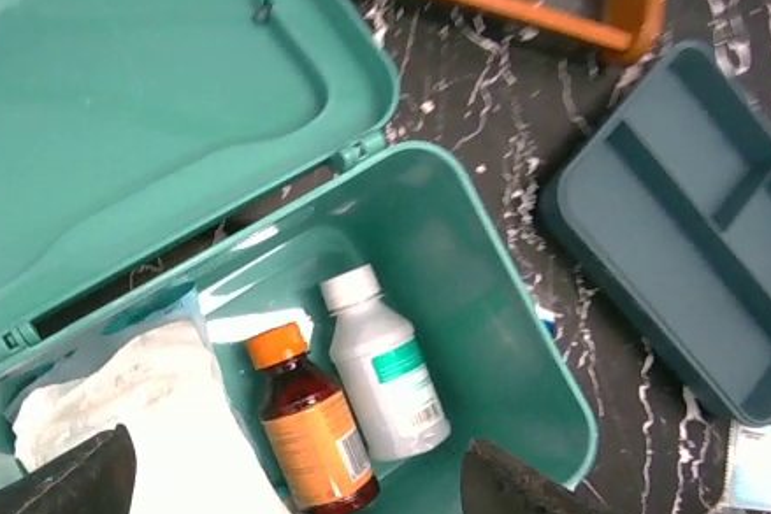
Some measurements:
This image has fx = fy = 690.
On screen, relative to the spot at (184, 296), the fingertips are lower.
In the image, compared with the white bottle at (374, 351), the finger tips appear lower.
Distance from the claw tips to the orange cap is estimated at 0.19 metres.
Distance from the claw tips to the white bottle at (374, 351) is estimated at 0.20 metres.
